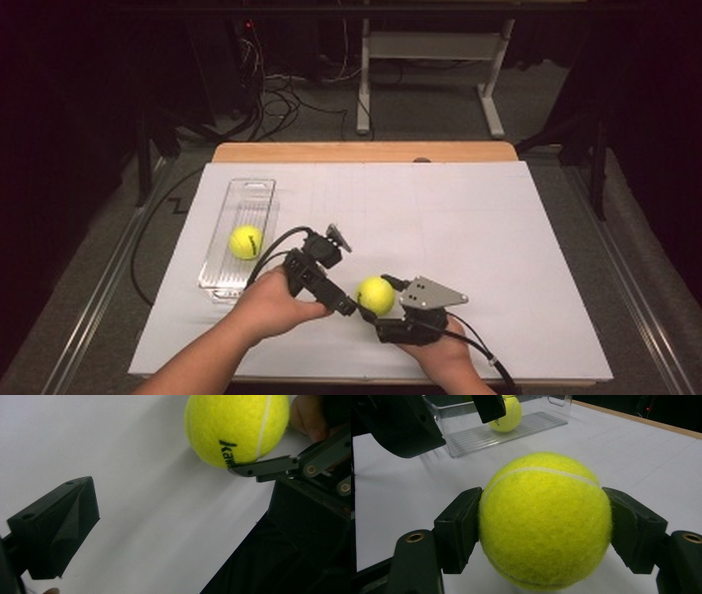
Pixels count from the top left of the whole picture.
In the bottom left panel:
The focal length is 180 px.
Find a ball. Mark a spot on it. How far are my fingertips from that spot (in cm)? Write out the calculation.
Where the fingertips would meet: pixel (183, 486), depth ≈ 10.8 cm
Ball: pixel (236, 428), depth ≈ 10.4 cm
Forward = object depth - fingertip depth = 10.4 - 10.8 = -0.4 cm
Right of the fingertips ≈ 3.0 cm
Down from the fingertips ≈ -3.4 cm
Straight-line distance = sqrt(forward^2 + right^2 + down^2) = sqrt((-0.4)^2 + 3.0^2 + (-3.4)^2) = 4.6 cm
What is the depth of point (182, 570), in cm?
19.3
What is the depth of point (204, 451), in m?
0.119
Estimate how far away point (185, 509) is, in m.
0.191
